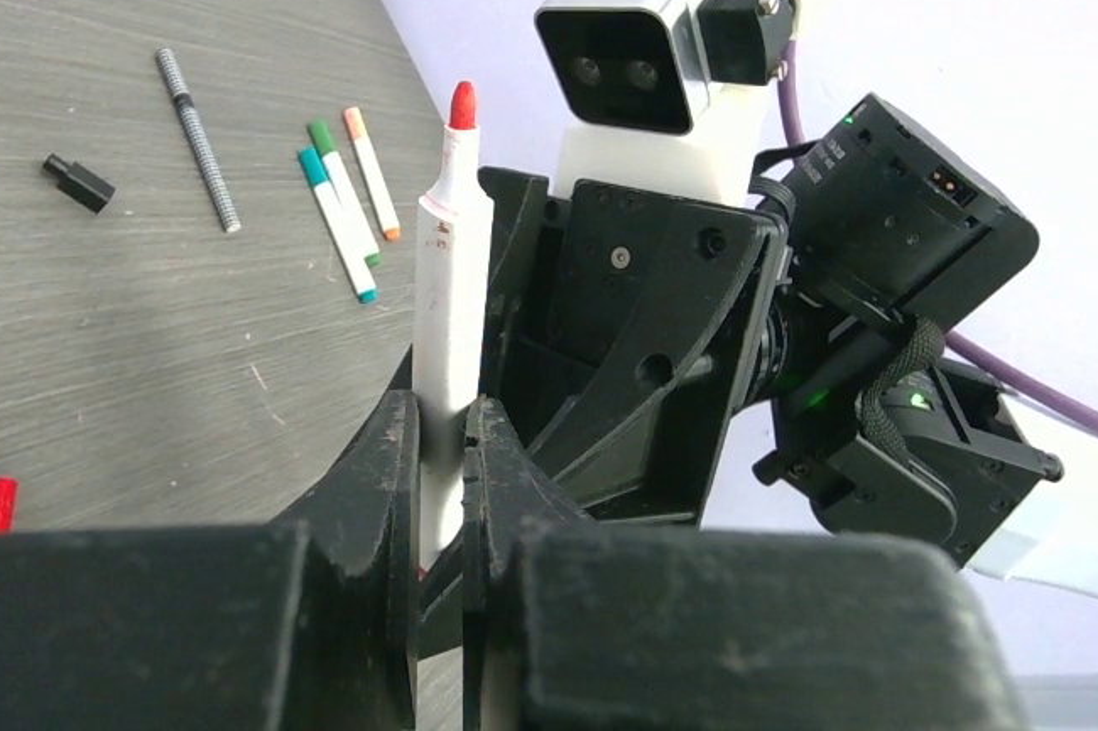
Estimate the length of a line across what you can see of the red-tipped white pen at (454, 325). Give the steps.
Real span ≈ 1.2 cm
Endpoints: (414, 322), (481, 327)
Span in the image = √((481 - 414)² + (327 - 322)²) = 67 px
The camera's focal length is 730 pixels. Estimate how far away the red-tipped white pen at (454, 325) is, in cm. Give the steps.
Depth = focal length × real span / span in the image = 730 × 1.2 / 67 = 13.1 cm
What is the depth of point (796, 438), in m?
0.260
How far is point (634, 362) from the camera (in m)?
0.171
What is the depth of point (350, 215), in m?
0.535
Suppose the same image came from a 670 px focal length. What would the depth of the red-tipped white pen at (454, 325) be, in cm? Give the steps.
Depth = focal length × real span / span in the image = 670 × 1.2 / 67 = 12.0 cm
